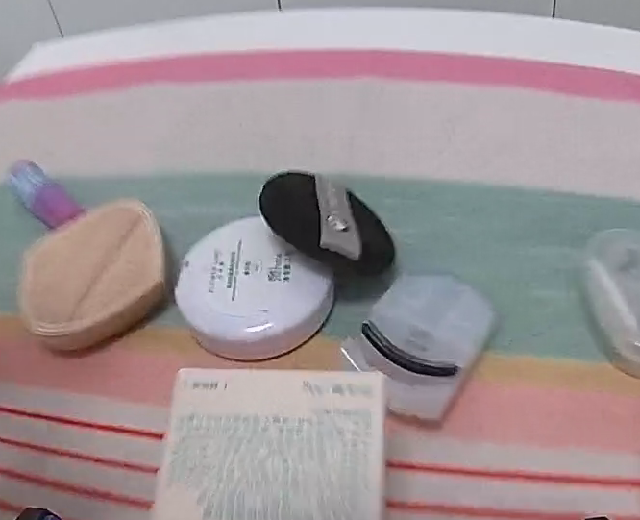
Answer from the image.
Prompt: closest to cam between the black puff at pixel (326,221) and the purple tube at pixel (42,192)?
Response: the black puff

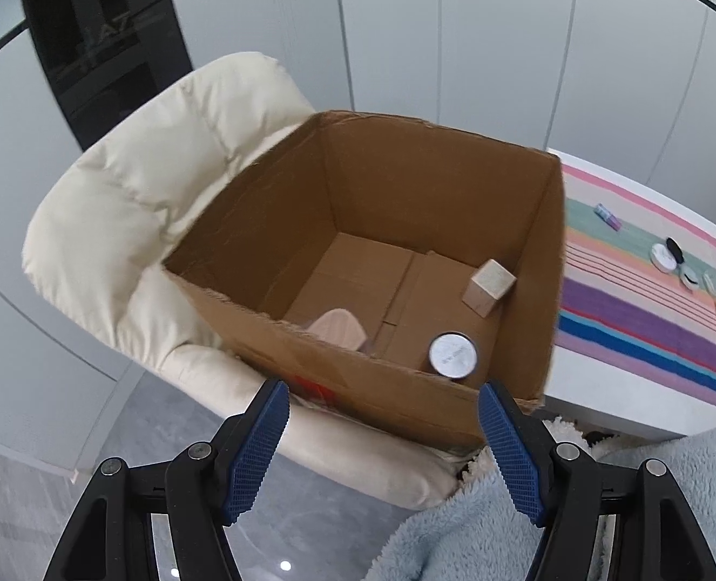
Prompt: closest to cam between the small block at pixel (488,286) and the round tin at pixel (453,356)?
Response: the round tin

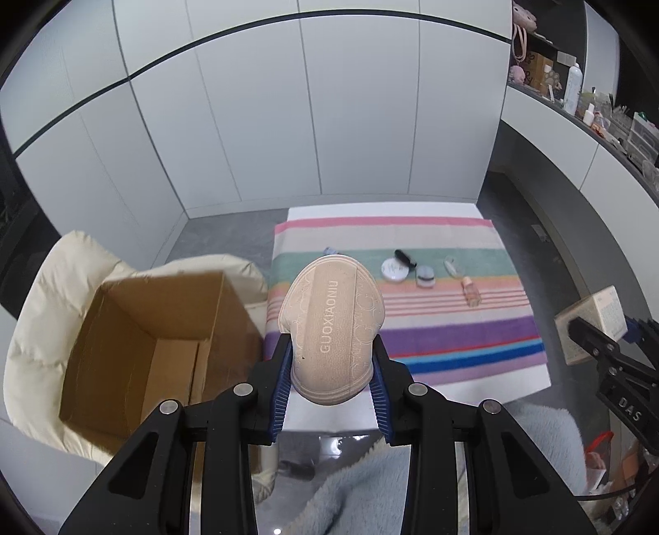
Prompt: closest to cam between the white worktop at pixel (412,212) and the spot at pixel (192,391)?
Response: the spot at pixel (192,391)

